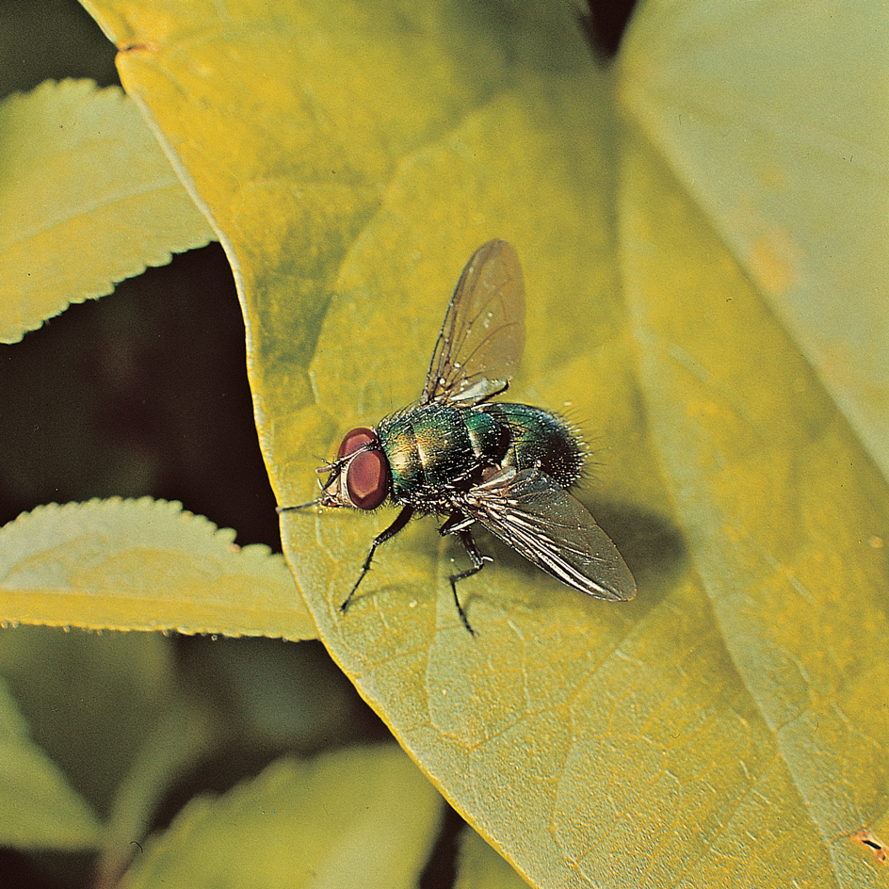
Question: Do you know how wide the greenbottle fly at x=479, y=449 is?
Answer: 1.1 centimeters

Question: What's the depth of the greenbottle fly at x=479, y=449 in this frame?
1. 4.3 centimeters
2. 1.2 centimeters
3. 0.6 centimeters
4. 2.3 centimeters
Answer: 1

